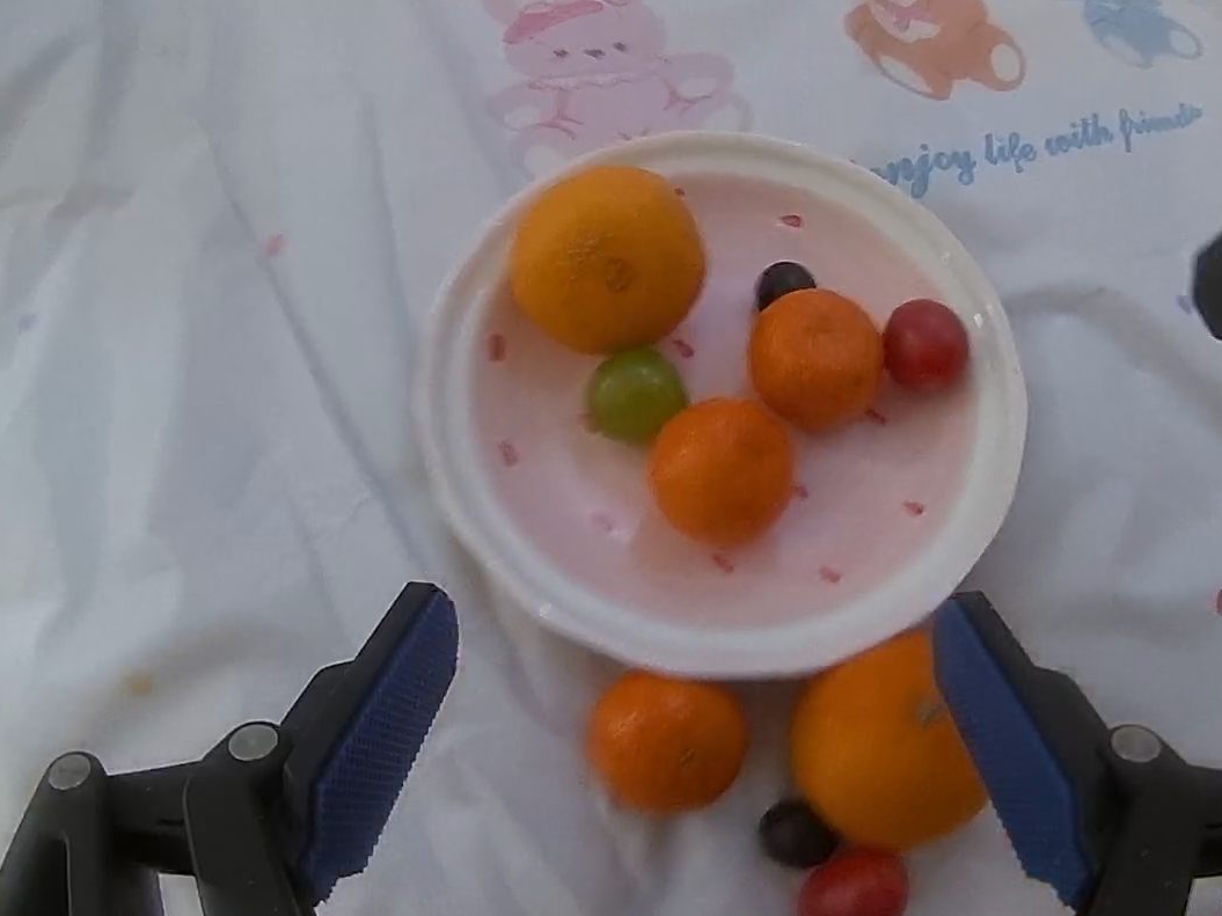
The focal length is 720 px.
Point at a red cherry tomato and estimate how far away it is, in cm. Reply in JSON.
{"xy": [927, 344], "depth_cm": 22.5}
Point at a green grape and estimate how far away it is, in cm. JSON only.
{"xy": [637, 393], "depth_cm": 21.6}
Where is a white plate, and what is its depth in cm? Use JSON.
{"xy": [458, 408], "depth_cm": 21.4}
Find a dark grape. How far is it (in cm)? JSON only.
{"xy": [796, 833], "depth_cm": 17.5}
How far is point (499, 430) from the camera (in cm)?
22.2
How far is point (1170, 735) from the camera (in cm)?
18.6
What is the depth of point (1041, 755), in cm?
7.0
